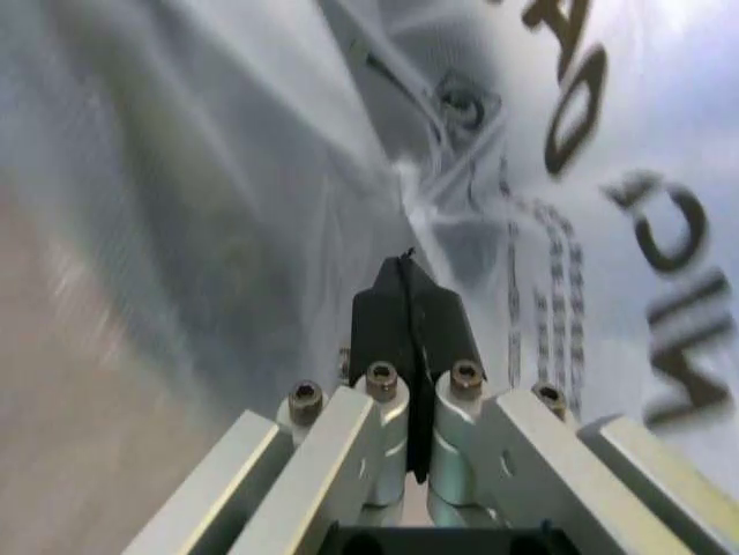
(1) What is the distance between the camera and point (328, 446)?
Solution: About 2.7 inches
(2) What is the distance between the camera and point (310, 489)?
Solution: About 2.4 inches
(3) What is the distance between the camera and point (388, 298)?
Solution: About 4.8 inches
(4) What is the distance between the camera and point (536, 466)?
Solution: About 2.6 inches
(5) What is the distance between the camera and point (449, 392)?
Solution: About 3.5 inches
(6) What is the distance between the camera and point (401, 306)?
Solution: About 4.6 inches
